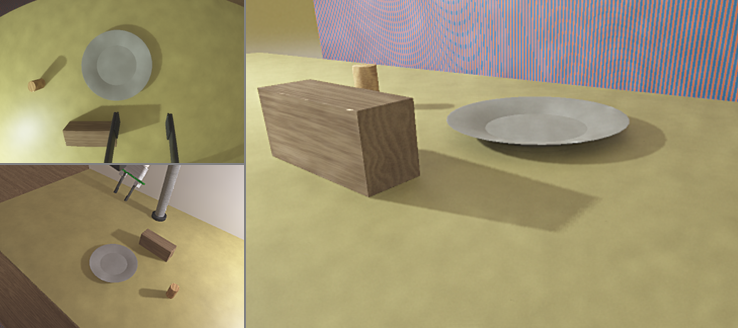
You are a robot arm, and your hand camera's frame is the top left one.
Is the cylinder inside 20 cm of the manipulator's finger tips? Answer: nope
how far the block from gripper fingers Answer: Something like 29.8 cm.
